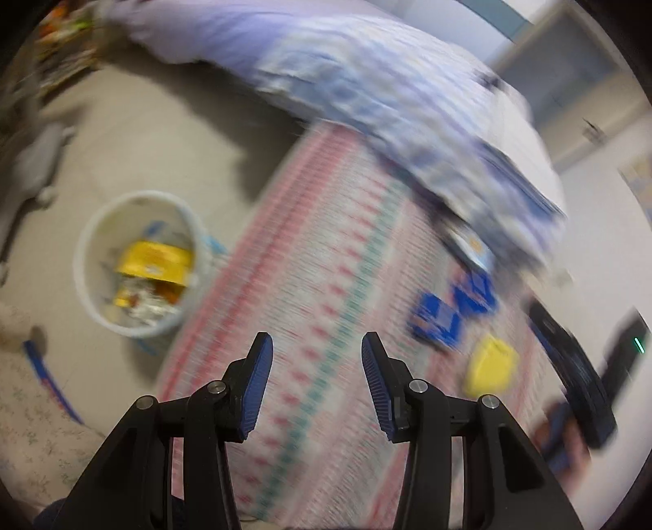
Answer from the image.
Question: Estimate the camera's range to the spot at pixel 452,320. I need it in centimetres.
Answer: Approximately 35.4 centimetres

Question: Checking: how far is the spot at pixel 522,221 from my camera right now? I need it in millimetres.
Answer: Approximately 378 millimetres

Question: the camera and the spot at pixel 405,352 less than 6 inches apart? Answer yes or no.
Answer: No

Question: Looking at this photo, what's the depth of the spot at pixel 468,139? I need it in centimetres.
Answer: Approximately 34.2 centimetres

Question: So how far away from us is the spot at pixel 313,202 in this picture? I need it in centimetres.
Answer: Approximately 34.3 centimetres

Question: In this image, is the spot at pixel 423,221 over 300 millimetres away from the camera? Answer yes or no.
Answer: Yes

